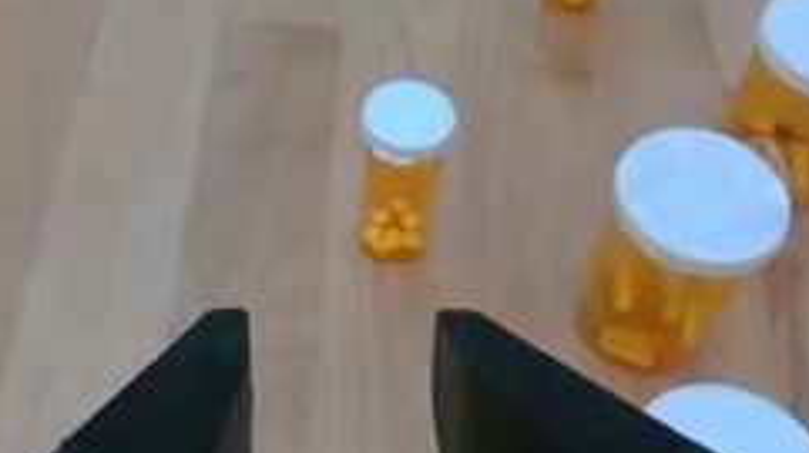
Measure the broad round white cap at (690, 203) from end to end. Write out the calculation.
True span: about 4.4 cm
Edges: (615, 203), (787, 203)
Apparent span = 787 - 615 = 172 px
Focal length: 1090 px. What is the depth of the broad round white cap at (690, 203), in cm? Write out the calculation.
Depth = focal length * true span / apparent span = 1090 * 4.4 / 172 = 27.9 cm
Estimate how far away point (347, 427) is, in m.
0.318
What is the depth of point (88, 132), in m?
0.390
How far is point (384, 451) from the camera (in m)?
0.313
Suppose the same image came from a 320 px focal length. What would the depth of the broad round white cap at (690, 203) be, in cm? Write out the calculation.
Depth = focal length * true span / apparent span = 320 * 4.4 / 172 = 8.2 cm
